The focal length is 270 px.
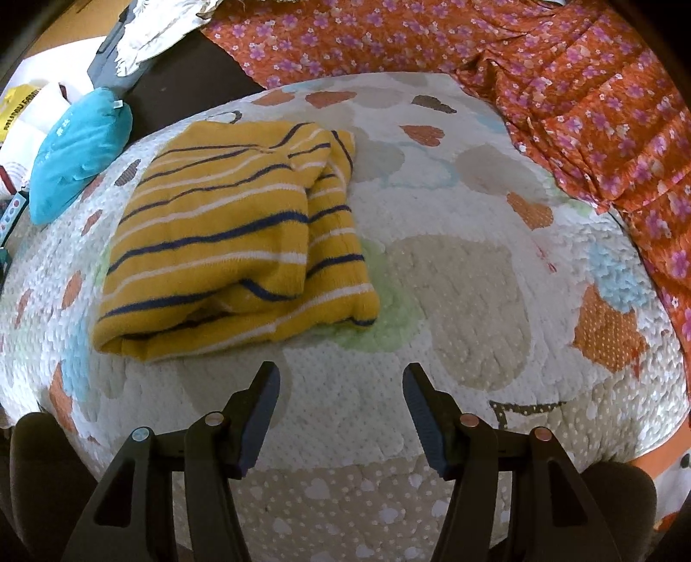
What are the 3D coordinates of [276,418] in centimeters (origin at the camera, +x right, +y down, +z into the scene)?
(-3.9, 7.2, 14.4)

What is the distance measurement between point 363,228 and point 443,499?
207 mm

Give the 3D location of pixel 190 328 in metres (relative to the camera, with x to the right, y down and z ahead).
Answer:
(-0.099, 0.020, 0.154)

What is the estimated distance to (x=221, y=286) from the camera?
0.429 ft

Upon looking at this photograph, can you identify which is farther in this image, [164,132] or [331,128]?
[164,132]

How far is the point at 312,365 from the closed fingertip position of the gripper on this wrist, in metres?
0.04

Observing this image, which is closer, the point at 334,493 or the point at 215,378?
the point at 334,493

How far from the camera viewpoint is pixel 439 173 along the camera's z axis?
0.25 metres

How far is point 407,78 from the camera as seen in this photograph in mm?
392

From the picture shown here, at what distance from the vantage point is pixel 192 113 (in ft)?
1.47

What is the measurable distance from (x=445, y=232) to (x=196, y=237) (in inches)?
7.39

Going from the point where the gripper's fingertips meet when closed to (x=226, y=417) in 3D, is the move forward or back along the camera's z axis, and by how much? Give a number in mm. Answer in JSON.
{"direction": "back", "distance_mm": 56}

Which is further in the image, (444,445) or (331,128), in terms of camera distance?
(331,128)

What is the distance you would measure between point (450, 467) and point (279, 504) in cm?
11.6

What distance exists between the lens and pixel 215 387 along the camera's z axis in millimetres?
154

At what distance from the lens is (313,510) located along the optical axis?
0.12 m

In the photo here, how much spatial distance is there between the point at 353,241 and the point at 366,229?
55 mm

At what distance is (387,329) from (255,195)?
0.374 ft

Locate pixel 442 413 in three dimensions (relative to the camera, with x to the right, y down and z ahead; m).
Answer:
(0.034, 0.038, 0.078)

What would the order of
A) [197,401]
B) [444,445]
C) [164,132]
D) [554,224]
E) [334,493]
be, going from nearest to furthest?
[444,445], [334,493], [197,401], [554,224], [164,132]

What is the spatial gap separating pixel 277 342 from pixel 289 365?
1.8cm

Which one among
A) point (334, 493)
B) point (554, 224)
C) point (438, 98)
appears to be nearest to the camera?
point (334, 493)

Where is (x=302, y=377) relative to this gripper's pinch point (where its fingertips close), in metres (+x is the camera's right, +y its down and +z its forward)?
(-0.025, 0.012, 0.027)

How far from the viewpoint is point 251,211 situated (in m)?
0.13

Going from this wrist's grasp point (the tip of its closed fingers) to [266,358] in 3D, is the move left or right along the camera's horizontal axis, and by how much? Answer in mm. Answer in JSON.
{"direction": "left", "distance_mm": 49}

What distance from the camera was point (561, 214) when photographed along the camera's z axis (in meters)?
0.20

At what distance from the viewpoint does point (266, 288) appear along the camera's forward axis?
0.438 feet
